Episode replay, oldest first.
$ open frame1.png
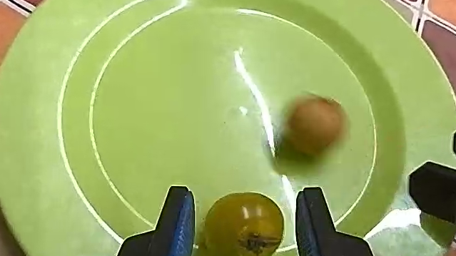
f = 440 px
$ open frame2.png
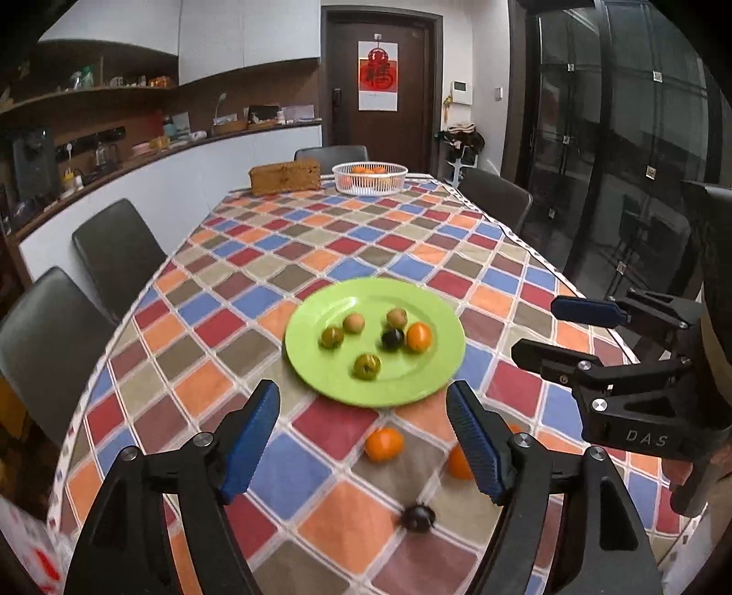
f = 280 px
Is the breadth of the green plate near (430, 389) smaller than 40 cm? yes
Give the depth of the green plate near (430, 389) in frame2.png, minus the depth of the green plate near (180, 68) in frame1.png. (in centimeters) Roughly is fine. 6 cm
